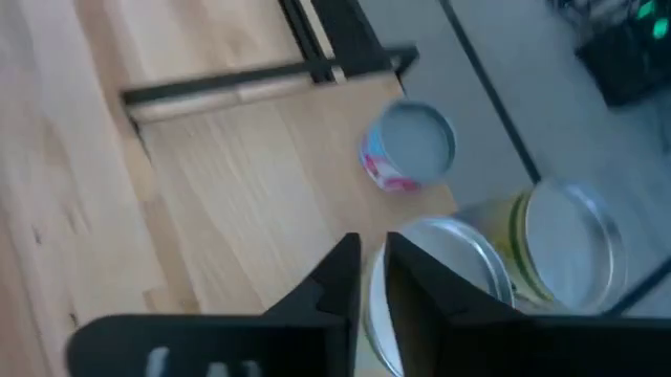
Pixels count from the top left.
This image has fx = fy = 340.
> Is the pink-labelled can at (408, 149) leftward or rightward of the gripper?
To reach the pink-labelled can at (408, 149), the hand has to go right.
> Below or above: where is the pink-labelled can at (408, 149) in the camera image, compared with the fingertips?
In the camera image, the pink-labelled can at (408, 149) is above the fingertips.
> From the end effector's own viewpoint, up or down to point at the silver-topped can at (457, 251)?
The gripper, to aim squarely at the silver-topped can at (457, 251), must move in the image down.
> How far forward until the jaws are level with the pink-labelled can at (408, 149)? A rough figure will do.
Moving straight along its axis, the tool tip reaches the level of the pink-labelled can at (408, 149) after 12 cm.
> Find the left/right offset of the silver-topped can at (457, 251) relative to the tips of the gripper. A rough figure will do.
The TCP must translate sideways to align with the silver-topped can at (457, 251), by 4 cm to the right.
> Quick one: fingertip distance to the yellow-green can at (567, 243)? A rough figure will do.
The distance from the fingertips to the yellow-green can at (567, 243) is 12 cm.
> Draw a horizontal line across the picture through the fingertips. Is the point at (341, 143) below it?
No.
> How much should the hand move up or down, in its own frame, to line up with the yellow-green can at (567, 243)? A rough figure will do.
For the arm to point straight at the yellow-green can at (567, 243), its up/down shift in gripper coordinates is 3 cm down.
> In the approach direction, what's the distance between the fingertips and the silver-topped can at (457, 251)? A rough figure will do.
Depth-wise, along the approach, the silver-topped can at (457, 251) lies in front of the fingers by 2 cm.
